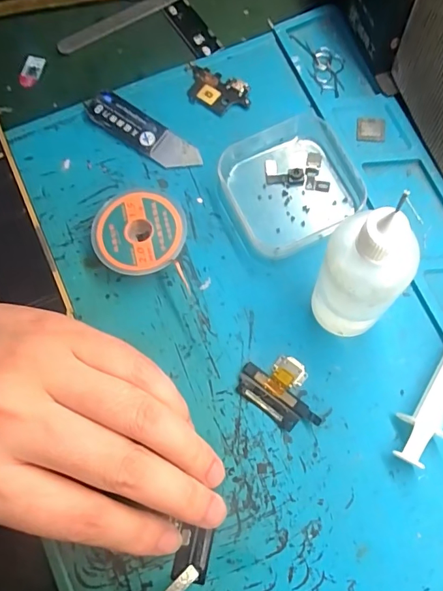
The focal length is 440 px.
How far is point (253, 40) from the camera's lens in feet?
0.905

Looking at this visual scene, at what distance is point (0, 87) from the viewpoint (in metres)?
0.283

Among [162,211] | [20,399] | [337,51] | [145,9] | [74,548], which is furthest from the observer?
[145,9]

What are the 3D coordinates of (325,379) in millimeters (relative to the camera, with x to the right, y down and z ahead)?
(51, 42, 206)

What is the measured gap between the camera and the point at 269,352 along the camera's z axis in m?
0.214

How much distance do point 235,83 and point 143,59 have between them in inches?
2.25

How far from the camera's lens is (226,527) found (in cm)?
18.7

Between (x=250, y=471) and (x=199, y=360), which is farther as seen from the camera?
(x=199, y=360)

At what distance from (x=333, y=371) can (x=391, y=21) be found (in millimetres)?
171

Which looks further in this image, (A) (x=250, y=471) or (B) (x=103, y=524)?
(A) (x=250, y=471)

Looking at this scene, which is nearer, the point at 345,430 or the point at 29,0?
the point at 345,430

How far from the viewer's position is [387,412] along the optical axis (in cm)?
19.7

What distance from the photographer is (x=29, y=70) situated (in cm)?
28.6

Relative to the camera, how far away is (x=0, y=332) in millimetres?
174

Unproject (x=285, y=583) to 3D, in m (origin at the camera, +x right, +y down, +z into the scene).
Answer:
(0.028, 0.127, 0.176)

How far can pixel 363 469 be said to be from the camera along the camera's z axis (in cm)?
18.9

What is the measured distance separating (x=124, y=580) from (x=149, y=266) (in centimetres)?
14.4

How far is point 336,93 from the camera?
258 mm

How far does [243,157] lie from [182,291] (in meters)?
0.078

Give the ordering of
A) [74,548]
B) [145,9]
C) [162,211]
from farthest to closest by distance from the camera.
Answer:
[145,9]
[162,211]
[74,548]

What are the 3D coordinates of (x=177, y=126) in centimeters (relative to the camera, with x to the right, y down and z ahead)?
(-2.2, -8.9, 26.1)

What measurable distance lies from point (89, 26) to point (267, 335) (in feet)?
0.693

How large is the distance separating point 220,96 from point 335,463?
8.01 inches
